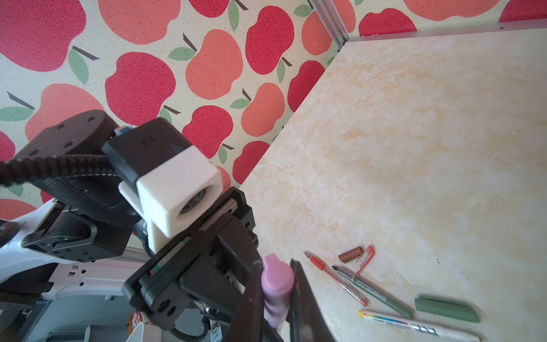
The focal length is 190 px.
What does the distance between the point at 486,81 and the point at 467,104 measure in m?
0.044

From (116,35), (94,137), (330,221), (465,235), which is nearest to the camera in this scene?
(94,137)

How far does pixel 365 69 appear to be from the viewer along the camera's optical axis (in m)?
0.521

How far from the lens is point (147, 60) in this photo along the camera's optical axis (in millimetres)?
494

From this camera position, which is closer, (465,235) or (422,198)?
(465,235)

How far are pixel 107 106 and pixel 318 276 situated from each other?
63.4 cm

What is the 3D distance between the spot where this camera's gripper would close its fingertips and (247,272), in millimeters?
64

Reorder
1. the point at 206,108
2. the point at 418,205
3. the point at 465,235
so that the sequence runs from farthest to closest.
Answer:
the point at 206,108
the point at 418,205
the point at 465,235

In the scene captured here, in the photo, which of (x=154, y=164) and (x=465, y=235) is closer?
(x=154, y=164)

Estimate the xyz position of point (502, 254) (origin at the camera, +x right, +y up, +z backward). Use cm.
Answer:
(26.4, -10.1, -22.4)

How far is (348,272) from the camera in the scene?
325mm

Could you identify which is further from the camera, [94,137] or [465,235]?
[465,235]

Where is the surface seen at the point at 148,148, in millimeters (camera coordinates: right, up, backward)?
(-59, 6, -88)

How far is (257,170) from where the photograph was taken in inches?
26.02

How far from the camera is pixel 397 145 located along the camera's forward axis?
36.7 cm

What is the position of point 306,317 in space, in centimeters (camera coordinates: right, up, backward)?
(1.0, -4.7, -6.2)

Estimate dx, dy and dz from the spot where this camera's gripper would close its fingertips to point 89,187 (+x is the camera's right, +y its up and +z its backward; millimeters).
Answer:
(-136, 33, -46)

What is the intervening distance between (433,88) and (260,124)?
0.489 meters

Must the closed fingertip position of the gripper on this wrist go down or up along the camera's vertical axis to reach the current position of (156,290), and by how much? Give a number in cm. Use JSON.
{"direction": "down", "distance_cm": 2.4}

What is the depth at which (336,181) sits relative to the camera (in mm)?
424

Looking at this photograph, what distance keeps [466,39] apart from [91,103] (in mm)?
843

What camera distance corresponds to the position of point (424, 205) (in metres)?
0.295

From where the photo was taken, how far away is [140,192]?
0.276 feet

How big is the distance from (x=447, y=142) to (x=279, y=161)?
1.289 feet

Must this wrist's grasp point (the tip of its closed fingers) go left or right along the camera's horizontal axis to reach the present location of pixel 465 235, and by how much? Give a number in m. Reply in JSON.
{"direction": "right", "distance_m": 0.250}

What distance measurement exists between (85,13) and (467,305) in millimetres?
811

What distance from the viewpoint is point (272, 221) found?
0.505 meters
